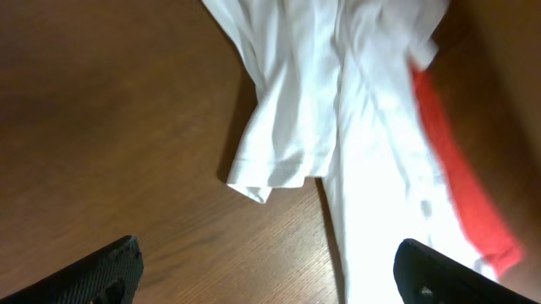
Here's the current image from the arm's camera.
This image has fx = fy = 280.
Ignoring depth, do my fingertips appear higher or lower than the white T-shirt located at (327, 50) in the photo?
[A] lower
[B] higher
A

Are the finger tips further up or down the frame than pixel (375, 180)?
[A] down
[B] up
A

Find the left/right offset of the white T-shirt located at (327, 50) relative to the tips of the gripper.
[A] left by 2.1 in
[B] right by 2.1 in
B

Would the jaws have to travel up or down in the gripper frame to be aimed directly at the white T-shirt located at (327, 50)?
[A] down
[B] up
B

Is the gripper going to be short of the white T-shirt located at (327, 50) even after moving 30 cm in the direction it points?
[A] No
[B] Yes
A

